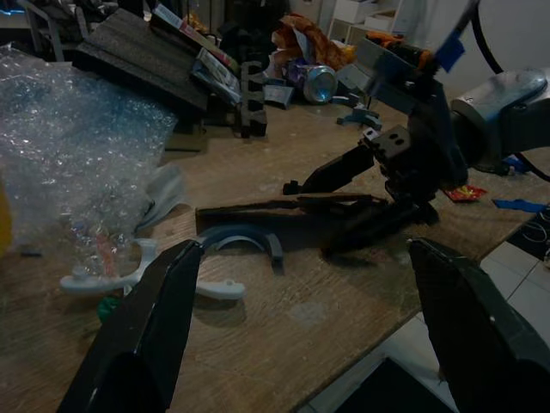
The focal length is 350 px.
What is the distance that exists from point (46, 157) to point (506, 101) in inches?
13.05

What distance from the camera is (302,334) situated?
211 mm

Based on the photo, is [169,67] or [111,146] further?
[169,67]

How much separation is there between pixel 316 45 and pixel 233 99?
25.1 cm

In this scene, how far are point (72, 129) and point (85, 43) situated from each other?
0.400ft

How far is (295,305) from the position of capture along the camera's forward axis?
0.752 feet

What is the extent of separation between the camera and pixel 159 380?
70 mm

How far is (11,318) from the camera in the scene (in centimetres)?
19.2

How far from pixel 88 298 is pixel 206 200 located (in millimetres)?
128

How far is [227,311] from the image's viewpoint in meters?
0.22

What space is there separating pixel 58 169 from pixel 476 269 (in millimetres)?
264

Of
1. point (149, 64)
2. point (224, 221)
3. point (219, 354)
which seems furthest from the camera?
point (149, 64)

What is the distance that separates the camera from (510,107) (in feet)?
0.82

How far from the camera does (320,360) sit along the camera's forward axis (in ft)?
0.65

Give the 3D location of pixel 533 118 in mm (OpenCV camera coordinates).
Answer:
(181, -62, 250)

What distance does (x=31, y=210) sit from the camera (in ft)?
0.74

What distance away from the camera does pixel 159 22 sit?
1.621 ft

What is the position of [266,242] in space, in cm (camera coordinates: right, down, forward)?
(-0.9, 2.9, 26.9)

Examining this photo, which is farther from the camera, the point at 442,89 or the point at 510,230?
the point at 510,230

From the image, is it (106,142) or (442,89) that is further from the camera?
(106,142)

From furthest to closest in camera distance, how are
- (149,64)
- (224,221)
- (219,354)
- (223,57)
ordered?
1. (223,57)
2. (149,64)
3. (224,221)
4. (219,354)

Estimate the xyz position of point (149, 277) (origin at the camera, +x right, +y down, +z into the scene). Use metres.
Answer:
(-0.031, 0.017, 0.084)

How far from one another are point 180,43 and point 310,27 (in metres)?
0.23
